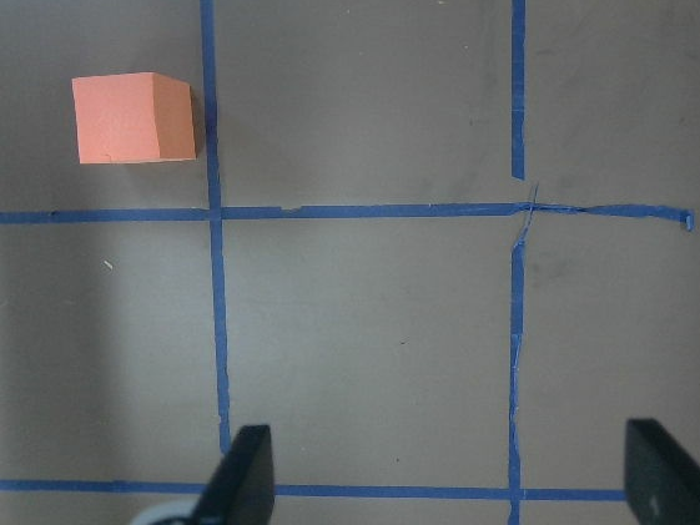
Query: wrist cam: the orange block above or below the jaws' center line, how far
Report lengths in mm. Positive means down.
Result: -110
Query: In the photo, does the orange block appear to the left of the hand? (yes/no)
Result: Yes
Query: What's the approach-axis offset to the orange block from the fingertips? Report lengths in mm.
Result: 260
